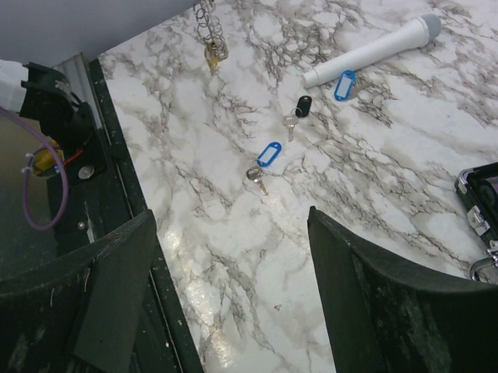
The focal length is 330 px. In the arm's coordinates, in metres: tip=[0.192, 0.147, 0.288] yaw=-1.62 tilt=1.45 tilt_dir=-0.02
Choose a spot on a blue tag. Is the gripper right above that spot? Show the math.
Blue tag: at (346, 81)
Where the gripper would land: (289, 320)
Gap right in the picture ~ 0.120 m
Gap up in the picture ~ 0.340 m
Picture right, in the arm's axes = (cos(yaw), sin(yaw)) = (cos(-1.62), sin(-1.62)) = (-0.049, -0.999)
Picture up, in the arm's axes = (-sin(yaw), cos(yaw)) = (0.999, -0.049)
Move = gap right * picture right + gap up * picture up = 0.120 * (-0.049, -0.999) + 0.340 * (0.999, -0.049) = (0.334, -0.137) m
New position = tip + move = (0.192, 0.147) + (0.334, -0.137) = (0.526, 0.010) m
Length of the move = sqrt(0.334**2 + (-0.137)**2) = 0.361 m
Lined up (within 0.02 m)? 0.361 >= 0.02, so no
